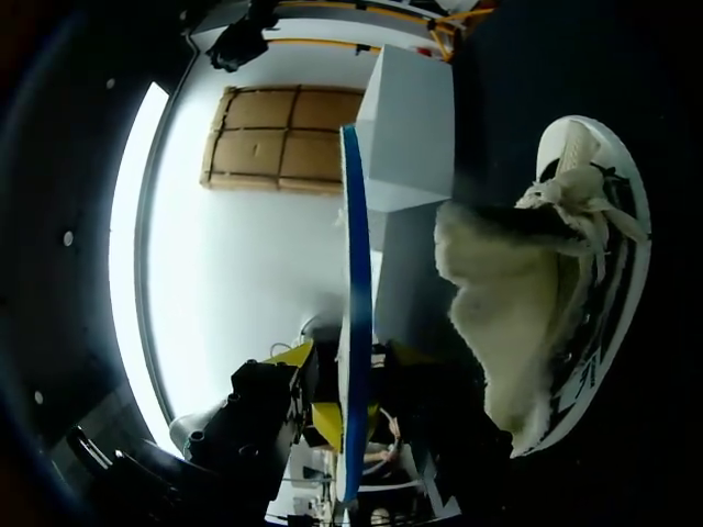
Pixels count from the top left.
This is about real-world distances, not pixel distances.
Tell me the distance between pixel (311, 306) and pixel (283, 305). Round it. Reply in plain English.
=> Around 0.2 m, point to point.
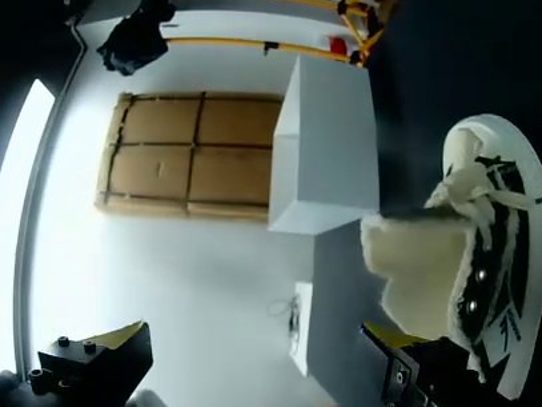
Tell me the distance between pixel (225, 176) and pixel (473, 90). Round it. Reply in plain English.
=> Around 1.4 m, point to point.
